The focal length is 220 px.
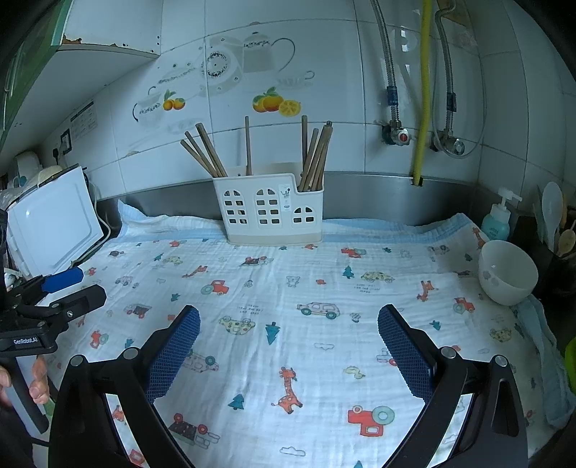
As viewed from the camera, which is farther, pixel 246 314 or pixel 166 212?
pixel 166 212

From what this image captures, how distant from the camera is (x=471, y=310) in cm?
23.2

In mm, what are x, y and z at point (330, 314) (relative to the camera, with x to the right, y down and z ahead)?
(56, 90, 275)

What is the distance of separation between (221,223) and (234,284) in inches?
8.17

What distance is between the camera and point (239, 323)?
0.27 metres

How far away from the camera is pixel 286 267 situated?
1.198 feet

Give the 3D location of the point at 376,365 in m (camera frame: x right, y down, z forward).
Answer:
(0.097, 0.131, 0.202)

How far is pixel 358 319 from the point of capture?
26.2cm

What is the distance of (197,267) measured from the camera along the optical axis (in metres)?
0.38

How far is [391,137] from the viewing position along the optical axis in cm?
35.5

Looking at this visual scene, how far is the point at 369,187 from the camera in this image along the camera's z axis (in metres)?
0.44

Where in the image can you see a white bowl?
(508,271)

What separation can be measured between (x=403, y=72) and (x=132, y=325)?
681 mm

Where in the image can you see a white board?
(54,223)

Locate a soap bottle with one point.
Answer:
[498,215]

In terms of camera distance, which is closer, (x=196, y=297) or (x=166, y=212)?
(x=196, y=297)

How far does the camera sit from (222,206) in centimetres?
39.6

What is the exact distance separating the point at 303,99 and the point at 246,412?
1.667 ft

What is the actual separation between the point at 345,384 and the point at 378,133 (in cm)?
45.0

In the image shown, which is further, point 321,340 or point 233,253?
point 233,253
